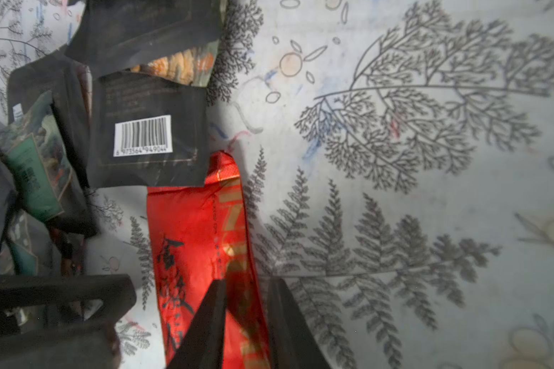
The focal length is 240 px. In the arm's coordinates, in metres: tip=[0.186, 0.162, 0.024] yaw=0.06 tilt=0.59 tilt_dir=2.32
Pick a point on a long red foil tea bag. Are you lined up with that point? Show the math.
Long red foil tea bag: at (200, 237)
Where the gripper would land: (252, 286)
Gap right in the image ≈ -0.024 m
Gap up in the image ≈ 0.016 m
Image right, in the arm's axes = (cos(yaw), sin(yaw)) = (cos(0.06), sin(0.06)) = (0.998, 0.060)
Image up, in the arm's axes = (-sin(yaw), cos(yaw)) = (-0.060, 0.998)
Move = gap right × image right + gap up × image up = -0.024 × (0.998, 0.060) + 0.016 × (-0.060, 0.998) = (-0.025, 0.015) m
New position = tip + move = (0.186, 0.162) + (-0.025, 0.015) = (0.161, 0.177) m
Distance to move = √((-0.025)² + 0.015²) = 0.029 m
Lined up (within 0.02 m)? 0.029 ≥ 0.02, so no
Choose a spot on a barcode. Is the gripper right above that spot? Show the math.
Barcode: at (148, 134)
Where the gripper would land: (252, 286)
Gap right in the image ≈ -0.052 m
Gap up in the image ≈ 0.059 m
Image right, in the arm's axes = (cos(yaw), sin(yaw)) = (cos(0.06), sin(0.06)) = (0.998, 0.060)
Image up, in the arm's axes = (-sin(yaw), cos(yaw)) = (-0.060, 0.998)
Move = gap right × image right + gap up × image up = -0.052 × (0.998, 0.060) + 0.059 × (-0.060, 0.998) = (-0.055, 0.056) m
New position = tip + move = (0.186, 0.162) + (-0.055, 0.056) = (0.131, 0.218) m
Distance to move = √((-0.055)² + 0.056²) = 0.078 m
Lined up (within 0.02 m)? 0.078 ≥ 0.02, so no
